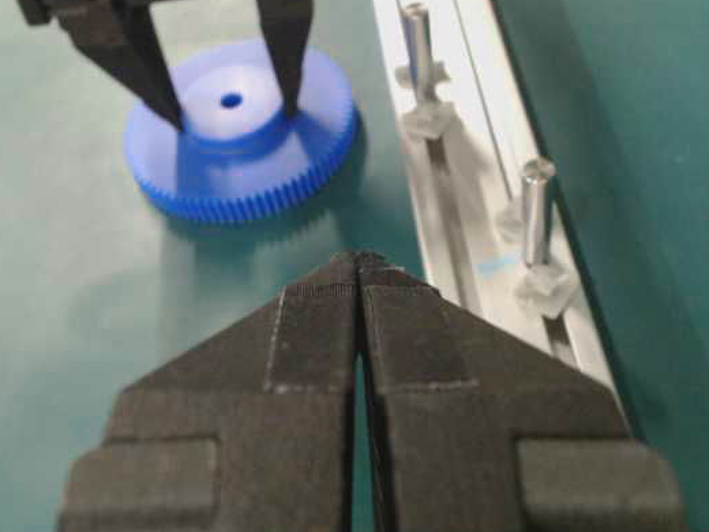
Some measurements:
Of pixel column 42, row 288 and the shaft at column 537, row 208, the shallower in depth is the shaft at column 537, row 208.
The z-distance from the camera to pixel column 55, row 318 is 41.2 centimeters.
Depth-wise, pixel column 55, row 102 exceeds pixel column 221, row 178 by 8.2 centimeters.
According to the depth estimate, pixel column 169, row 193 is 42.6 centimeters from the camera.
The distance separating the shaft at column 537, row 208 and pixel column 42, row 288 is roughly 24.1 centimeters.
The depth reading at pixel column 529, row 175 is 31.4 centimeters.
